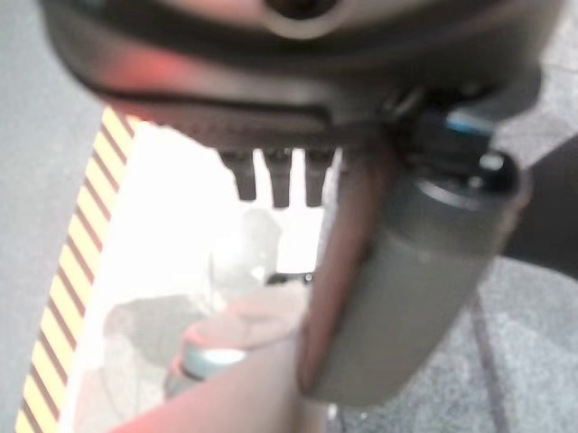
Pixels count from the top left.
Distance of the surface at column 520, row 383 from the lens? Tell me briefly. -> The surface at column 520, row 383 is at a depth of 0.459 m.
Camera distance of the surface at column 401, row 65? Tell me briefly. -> The estimated depth of the surface at column 401, row 65 from the camera is 0.043 m.
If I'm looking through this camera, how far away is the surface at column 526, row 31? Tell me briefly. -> The estimated depth of the surface at column 526, row 31 from the camera is 0.040 m.
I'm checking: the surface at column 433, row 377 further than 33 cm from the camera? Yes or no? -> Yes
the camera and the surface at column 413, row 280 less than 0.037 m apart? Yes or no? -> No
